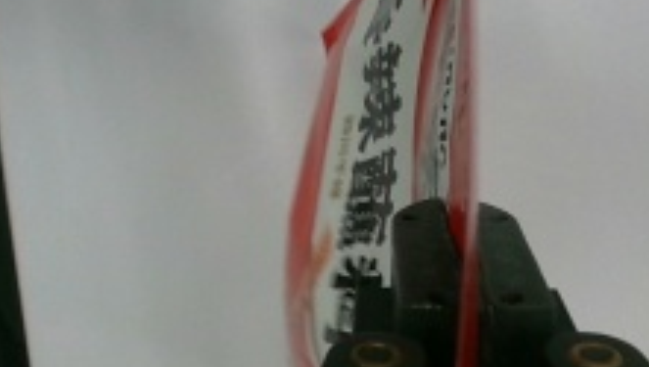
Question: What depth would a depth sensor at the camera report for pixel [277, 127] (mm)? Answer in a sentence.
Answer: The range from the camera to pixel [277, 127] is 278 mm.

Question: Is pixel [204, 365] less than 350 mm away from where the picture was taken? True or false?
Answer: True.

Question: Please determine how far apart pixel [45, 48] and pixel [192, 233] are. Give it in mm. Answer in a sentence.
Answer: The distance of pixel [45, 48] from pixel [192, 233] is about 109 mm.

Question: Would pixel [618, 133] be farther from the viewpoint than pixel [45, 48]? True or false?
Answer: False.

